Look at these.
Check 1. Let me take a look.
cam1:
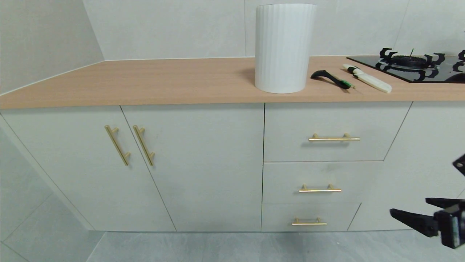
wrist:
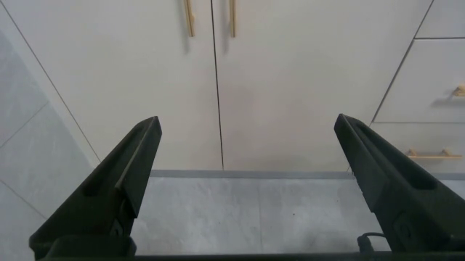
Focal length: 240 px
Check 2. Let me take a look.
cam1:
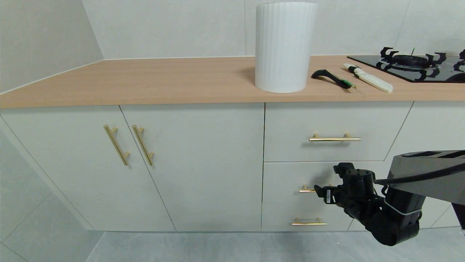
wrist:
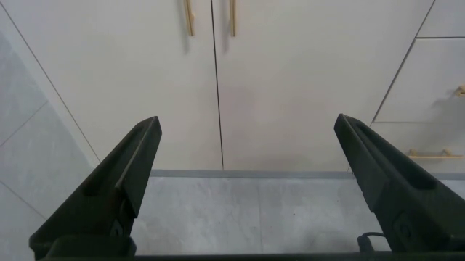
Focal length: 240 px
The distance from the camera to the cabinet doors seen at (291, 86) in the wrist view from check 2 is 21.5 inches.
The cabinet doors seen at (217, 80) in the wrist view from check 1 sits 21.4 inches from the camera.
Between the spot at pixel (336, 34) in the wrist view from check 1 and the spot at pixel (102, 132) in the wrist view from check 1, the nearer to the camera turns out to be the spot at pixel (336, 34) in the wrist view from check 1.
